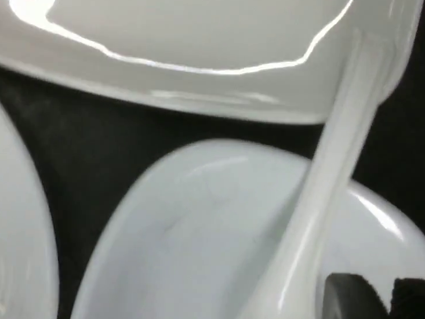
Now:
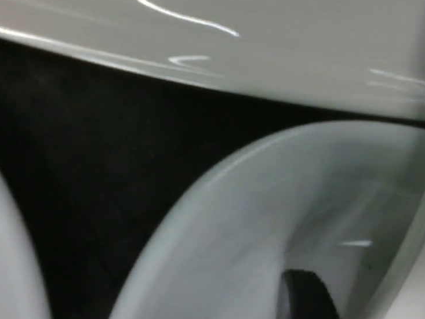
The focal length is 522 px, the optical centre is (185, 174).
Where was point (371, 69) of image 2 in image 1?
[247, 87]
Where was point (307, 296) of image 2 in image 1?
on the gripper
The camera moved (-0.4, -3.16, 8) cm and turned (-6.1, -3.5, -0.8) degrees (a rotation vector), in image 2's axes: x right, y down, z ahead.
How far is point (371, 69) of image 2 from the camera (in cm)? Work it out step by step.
Match in image 1: (247, 87)
Lens distortion: small
With the camera's turn undone = (247, 87) rotated by (6.1, 3.5, 0.8) degrees = (283, 29)
Shift in x = 283 - 371 = -88 px
Pixels from centre = 283 - 185 = 98 px
Depth = (focal length * move right - pixels from centre * move ahead) / shift = (522 * (-0.4) - 98 * 8) / (-88) = (-208.8 - 784) / (-88) = -992.8 / (-88) = 11.3 cm
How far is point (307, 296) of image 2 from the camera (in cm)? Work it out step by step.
Match in image 1: it moves with the camera, so can't triangulate
Depth: about 10.3 cm
